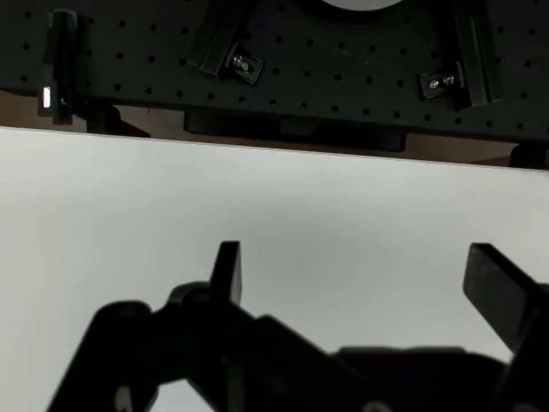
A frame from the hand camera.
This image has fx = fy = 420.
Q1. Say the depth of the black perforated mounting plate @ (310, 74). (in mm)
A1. Estimated at 417 mm.

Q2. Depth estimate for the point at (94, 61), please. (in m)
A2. I'd say 0.41 m.

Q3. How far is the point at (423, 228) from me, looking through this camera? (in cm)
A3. Its depth is about 45 cm.

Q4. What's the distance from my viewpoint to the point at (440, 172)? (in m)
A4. I'd say 0.44 m.

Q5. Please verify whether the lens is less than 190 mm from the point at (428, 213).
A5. Nope.

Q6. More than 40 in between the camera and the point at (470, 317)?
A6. Nope.

